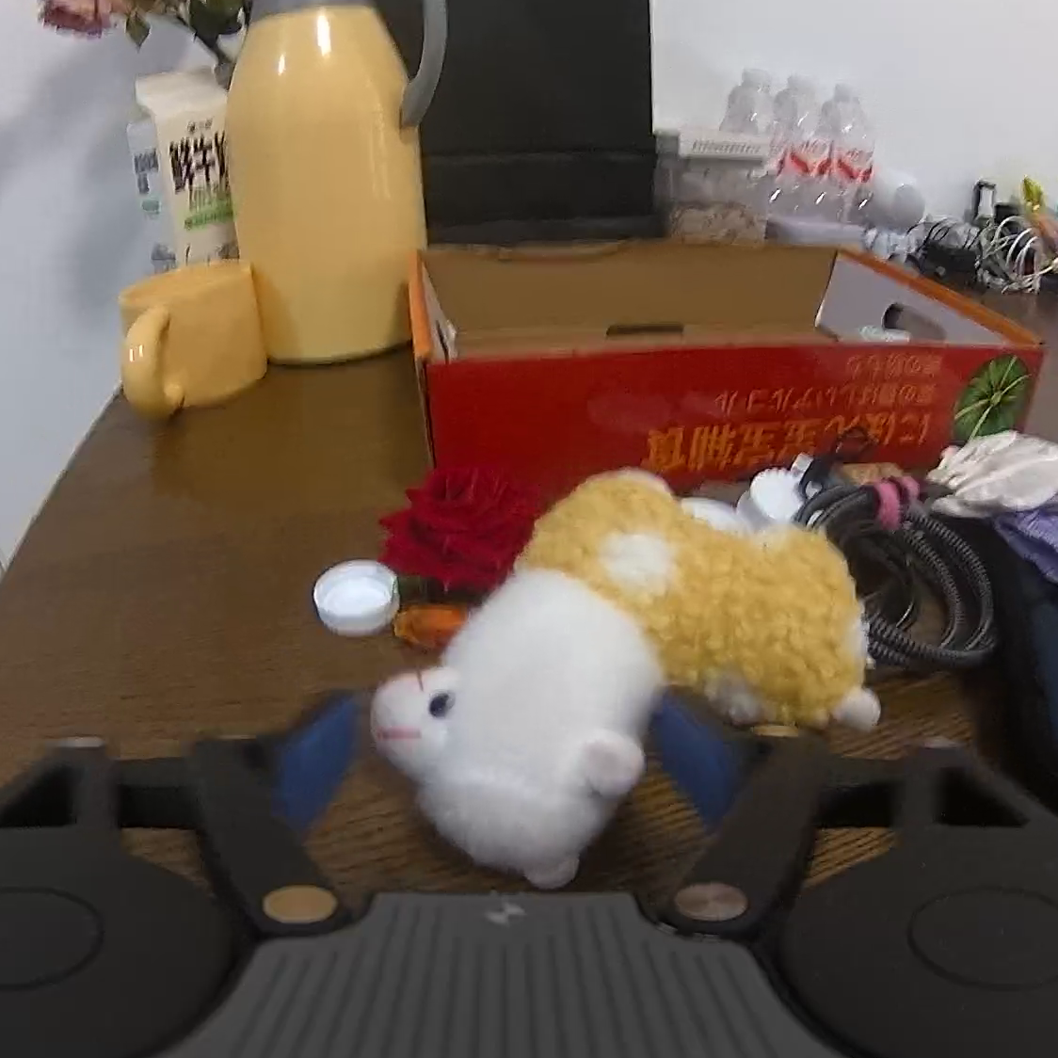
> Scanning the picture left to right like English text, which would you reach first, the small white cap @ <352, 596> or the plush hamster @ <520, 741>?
the small white cap
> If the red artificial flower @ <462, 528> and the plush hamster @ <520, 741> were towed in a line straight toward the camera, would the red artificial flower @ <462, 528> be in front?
no
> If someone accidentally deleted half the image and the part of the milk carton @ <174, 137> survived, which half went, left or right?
right
